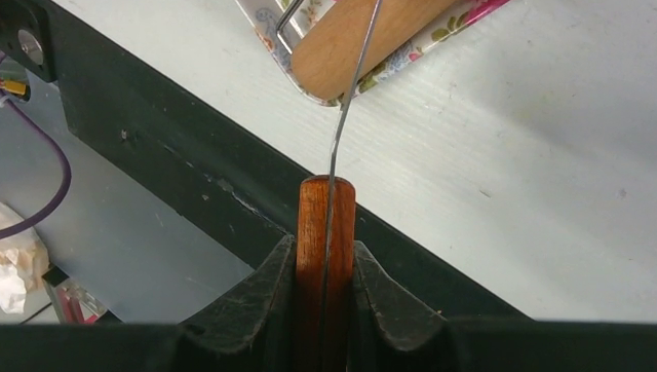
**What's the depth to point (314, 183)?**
11.9 centimetres, roughly.

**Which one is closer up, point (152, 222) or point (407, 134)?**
Point (407, 134) is the nearer one.

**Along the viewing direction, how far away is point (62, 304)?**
76.1 centimetres or so.

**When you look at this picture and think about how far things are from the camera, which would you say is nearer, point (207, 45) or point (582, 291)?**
Point (582, 291) sits closer.

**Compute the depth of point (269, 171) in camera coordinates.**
30.6 centimetres or so.

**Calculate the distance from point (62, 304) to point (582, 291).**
They're about 81.2 centimetres apart.

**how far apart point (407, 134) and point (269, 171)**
roughly 11.2 centimetres

